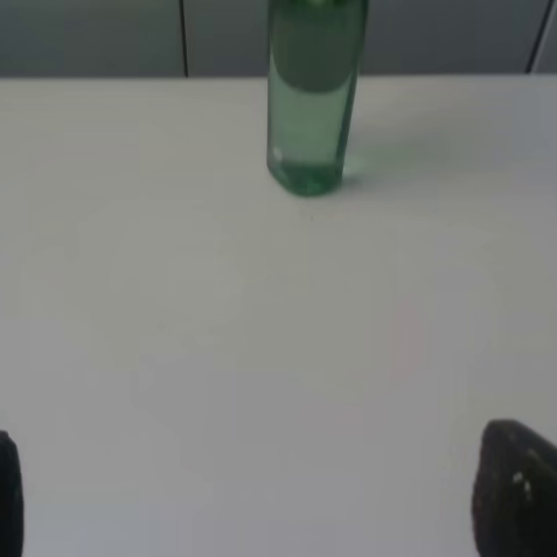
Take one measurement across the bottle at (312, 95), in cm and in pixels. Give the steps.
Real size: about 6.1 cm
Edge pixels: (269, 95), (353, 96)
Size in the image = sqrt((353 - 269)^2 + (96 - 95)^2) = 84 px
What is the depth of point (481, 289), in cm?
51.8
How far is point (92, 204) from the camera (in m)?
0.578
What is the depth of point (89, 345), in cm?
48.6
